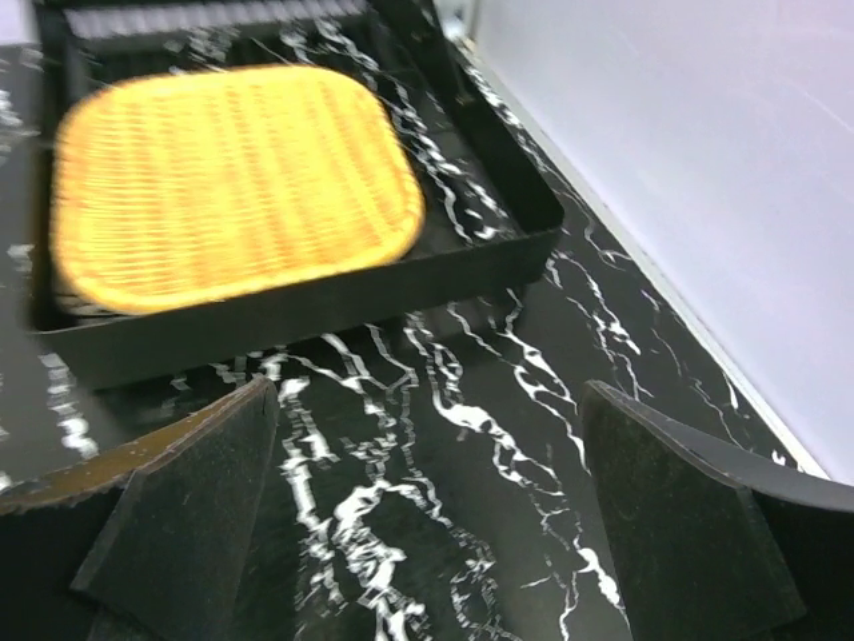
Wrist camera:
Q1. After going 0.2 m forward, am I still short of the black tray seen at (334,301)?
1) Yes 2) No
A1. 2) No

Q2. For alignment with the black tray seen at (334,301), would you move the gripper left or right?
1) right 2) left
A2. 2) left

